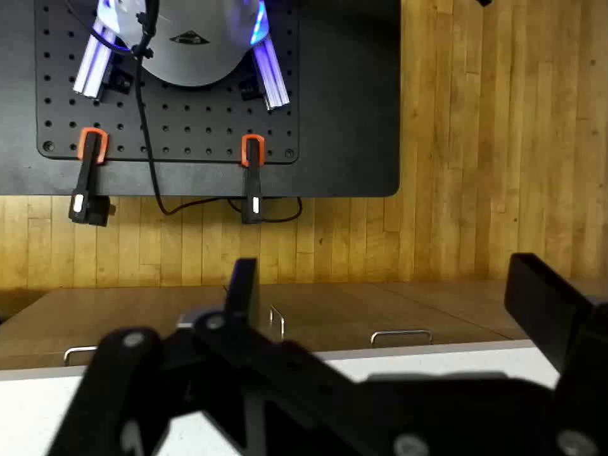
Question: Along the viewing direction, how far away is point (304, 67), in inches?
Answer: 23.2 in.

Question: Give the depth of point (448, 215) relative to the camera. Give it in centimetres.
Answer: 159.6 cm.

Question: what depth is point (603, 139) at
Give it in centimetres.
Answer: 176.8 cm.

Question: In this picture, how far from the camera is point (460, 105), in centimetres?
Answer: 160.1 cm.

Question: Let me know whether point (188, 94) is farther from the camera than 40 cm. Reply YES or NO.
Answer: YES.

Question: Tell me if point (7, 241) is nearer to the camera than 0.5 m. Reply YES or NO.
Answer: NO.

